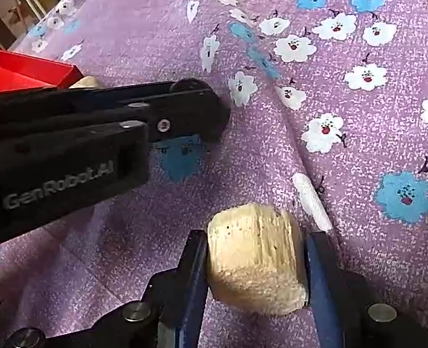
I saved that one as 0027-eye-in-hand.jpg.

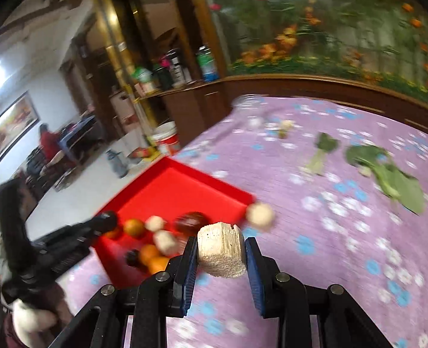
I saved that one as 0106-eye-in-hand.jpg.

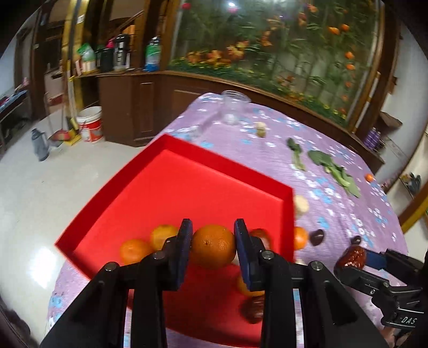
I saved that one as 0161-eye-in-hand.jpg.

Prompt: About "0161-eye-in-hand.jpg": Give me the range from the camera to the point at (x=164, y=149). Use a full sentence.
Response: The point at (x=164, y=149) sits 27.8 cm from the camera.

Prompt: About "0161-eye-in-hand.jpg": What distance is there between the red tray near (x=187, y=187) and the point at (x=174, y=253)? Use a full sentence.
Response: The straight-line distance between the red tray near (x=187, y=187) and the point at (x=174, y=253) is 15.7 cm.

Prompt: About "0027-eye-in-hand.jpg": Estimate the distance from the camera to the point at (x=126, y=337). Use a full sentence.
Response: The scene depth at the point at (x=126, y=337) is 7.5 cm.

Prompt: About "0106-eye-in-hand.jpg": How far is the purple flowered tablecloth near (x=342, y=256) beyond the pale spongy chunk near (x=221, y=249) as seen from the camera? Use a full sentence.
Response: From the viewpoint, the purple flowered tablecloth near (x=342, y=256) is farther than the pale spongy chunk near (x=221, y=249) by approximately 7.9 cm.

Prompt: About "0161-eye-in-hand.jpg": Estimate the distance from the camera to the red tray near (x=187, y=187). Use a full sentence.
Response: The red tray near (x=187, y=187) has a depth from the camera of 23.5 cm.

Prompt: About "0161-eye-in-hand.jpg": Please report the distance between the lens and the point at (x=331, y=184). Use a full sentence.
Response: The point at (x=331, y=184) sits 34.5 cm from the camera.

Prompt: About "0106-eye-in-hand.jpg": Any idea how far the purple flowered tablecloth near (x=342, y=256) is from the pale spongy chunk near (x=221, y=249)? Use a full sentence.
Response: A string stretched from the purple flowered tablecloth near (x=342, y=256) to the pale spongy chunk near (x=221, y=249) would measure 19.0 cm.

